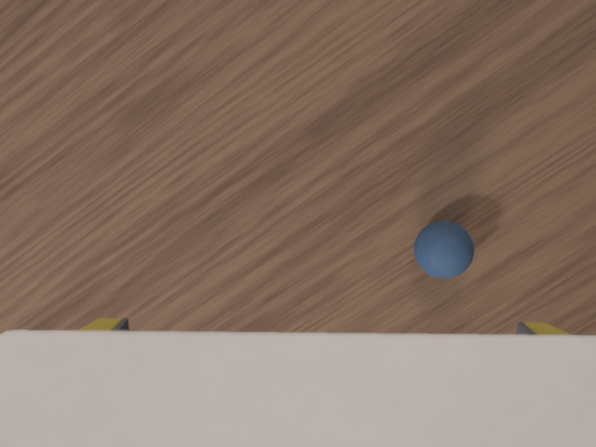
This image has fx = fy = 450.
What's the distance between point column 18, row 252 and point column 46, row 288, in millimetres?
approx. 32 millimetres
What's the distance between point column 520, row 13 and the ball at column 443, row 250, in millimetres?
approx. 161 millimetres
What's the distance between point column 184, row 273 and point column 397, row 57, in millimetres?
approx. 213 millimetres
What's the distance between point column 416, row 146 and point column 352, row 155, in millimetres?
approx. 45 millimetres
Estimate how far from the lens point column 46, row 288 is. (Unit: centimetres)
approx. 33.3 centimetres
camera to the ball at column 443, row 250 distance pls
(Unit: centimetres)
approx. 29.2 centimetres
